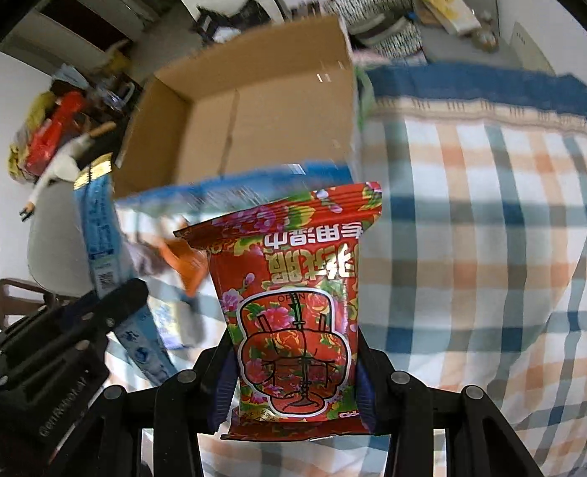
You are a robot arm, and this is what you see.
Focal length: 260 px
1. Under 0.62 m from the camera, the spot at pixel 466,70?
yes
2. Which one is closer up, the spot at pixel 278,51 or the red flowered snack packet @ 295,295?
the red flowered snack packet @ 295,295
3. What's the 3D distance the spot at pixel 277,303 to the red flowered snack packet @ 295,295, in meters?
roughly 0.007 m
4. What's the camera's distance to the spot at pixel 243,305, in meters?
roughly 0.089 m
